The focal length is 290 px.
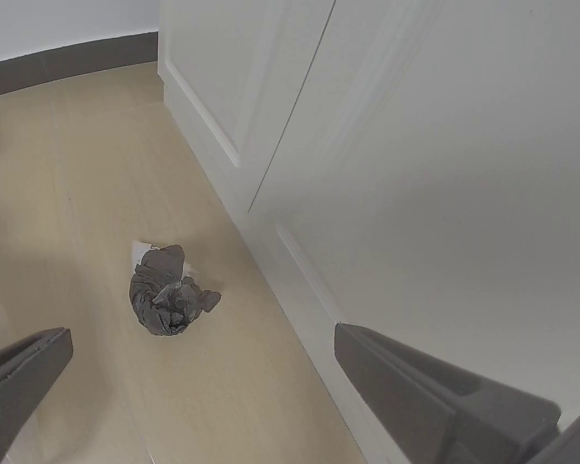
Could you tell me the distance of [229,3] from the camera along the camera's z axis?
0.866 feet

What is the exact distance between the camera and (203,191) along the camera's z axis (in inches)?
20.41

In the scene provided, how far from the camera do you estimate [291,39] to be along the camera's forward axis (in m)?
0.23

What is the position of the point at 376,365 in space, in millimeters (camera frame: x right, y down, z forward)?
(27, 39, 84)

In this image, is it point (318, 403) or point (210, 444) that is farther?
point (318, 403)

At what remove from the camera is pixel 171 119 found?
58.0 centimetres

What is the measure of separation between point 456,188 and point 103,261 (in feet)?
1.47

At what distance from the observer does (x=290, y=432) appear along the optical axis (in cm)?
38.4

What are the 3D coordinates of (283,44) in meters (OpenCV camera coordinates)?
(0.003, -0.173, 0.238)

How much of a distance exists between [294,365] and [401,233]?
0.29 meters

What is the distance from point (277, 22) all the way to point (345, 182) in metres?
0.16

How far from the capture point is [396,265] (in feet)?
0.80

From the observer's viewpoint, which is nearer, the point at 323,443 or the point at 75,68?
the point at 323,443

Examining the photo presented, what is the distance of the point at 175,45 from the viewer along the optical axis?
0.41 m

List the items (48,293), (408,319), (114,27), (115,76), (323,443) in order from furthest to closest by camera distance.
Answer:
(115,76), (114,27), (323,443), (48,293), (408,319)

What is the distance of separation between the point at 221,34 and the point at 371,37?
0.21 metres

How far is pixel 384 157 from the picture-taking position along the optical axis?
8.50 inches

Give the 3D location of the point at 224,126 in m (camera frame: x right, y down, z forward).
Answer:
(-0.088, -0.148, 0.381)

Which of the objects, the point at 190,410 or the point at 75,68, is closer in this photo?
the point at 190,410

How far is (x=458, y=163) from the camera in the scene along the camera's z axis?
0.575 ft

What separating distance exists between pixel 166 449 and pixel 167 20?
2.232ft

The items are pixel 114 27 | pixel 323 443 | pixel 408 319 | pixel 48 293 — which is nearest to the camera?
pixel 408 319

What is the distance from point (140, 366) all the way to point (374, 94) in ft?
1.36
